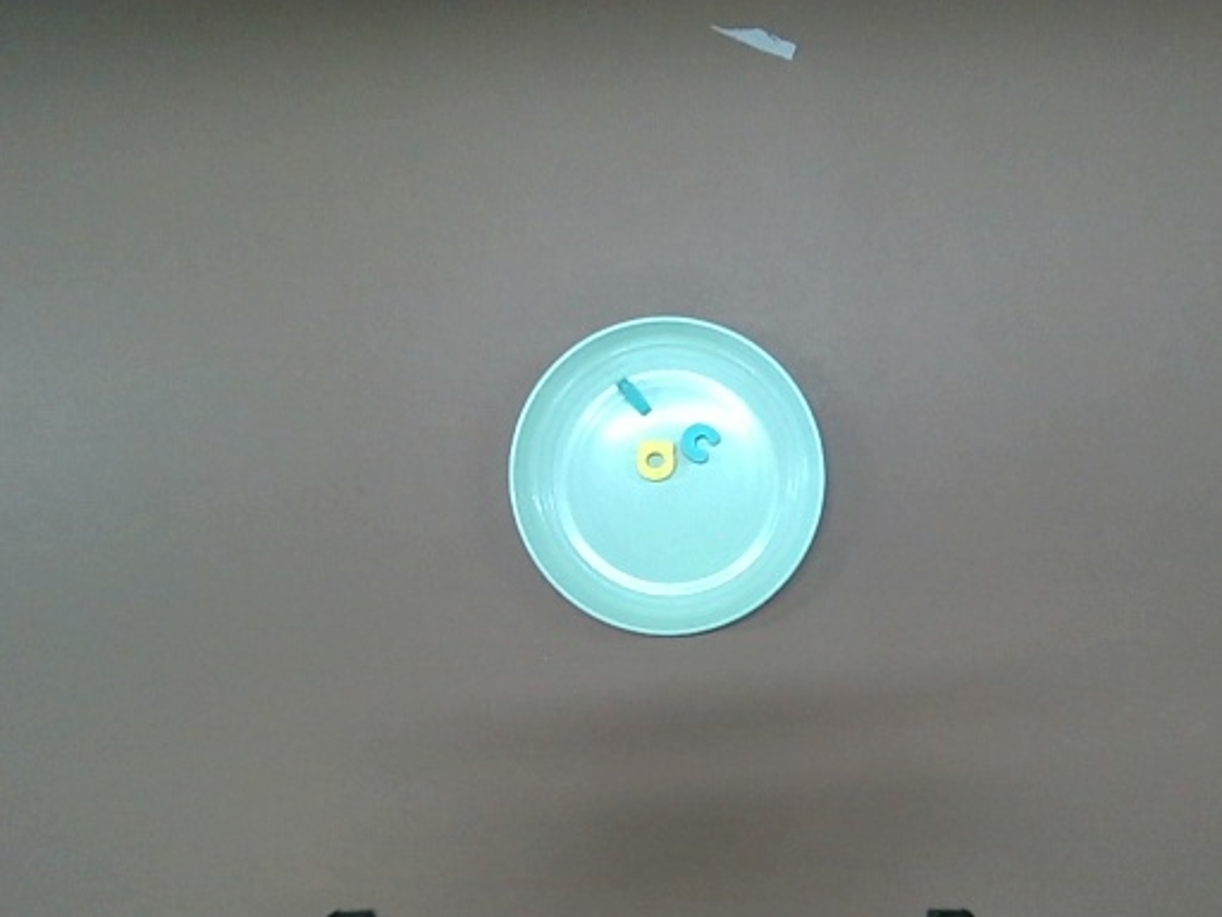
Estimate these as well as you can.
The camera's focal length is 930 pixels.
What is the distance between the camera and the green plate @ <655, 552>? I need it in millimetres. 598 mm
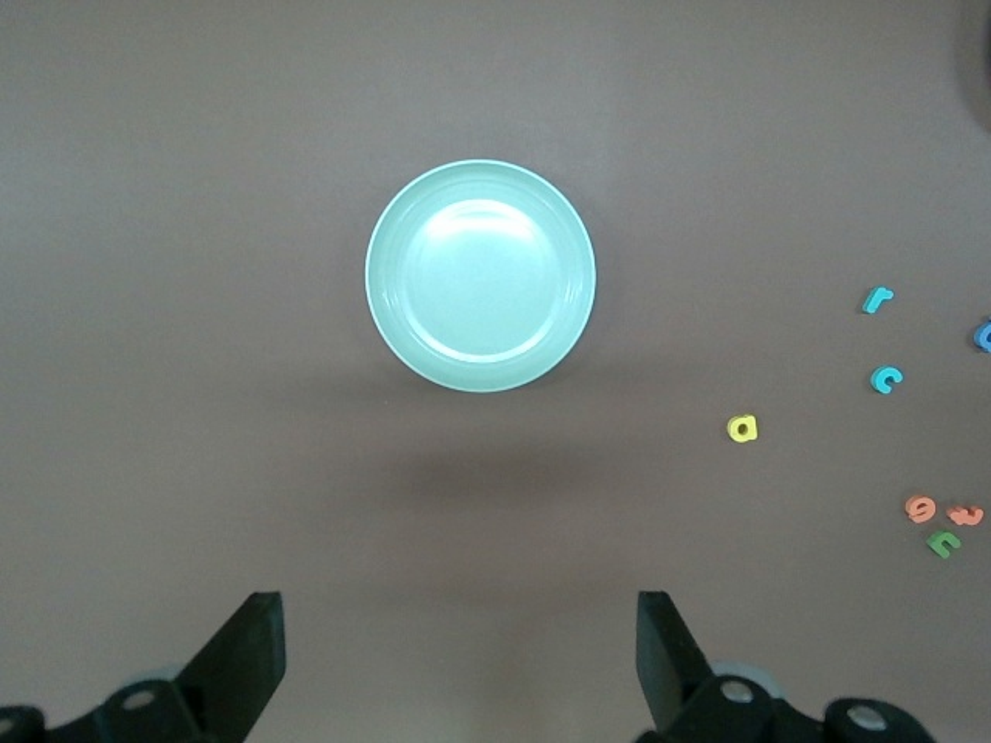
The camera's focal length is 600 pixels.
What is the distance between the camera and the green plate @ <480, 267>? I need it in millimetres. 528 mm
